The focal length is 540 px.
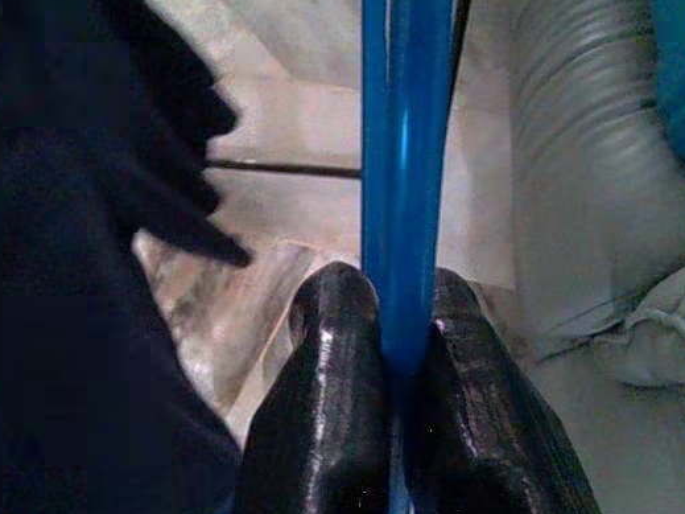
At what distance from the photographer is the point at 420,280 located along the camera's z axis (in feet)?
0.22

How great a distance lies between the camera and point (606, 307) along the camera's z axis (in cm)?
39.7

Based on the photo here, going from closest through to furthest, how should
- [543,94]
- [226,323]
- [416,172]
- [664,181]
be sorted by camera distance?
[416,172], [664,181], [543,94], [226,323]

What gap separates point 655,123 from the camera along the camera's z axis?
0.40 meters

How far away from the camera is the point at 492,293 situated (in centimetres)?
78.7

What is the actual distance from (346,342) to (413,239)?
0.02 metres

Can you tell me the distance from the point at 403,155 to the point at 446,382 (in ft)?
0.09

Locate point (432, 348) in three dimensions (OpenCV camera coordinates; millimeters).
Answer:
(12, 12, 70)

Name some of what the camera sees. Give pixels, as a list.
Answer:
- blue hanger (405, 157)

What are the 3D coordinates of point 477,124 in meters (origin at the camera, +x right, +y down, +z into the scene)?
(0.218, -0.214, 0.868)

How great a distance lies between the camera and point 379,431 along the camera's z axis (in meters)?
0.06

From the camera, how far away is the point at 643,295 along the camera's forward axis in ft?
1.25

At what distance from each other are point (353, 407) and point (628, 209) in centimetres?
39.3

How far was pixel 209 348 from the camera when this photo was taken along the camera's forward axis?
2.586ft

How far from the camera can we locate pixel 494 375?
65 millimetres

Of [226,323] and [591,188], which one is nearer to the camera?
[591,188]

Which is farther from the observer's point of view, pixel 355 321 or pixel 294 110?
pixel 294 110

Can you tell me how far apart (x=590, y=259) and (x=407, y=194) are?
15.80 inches
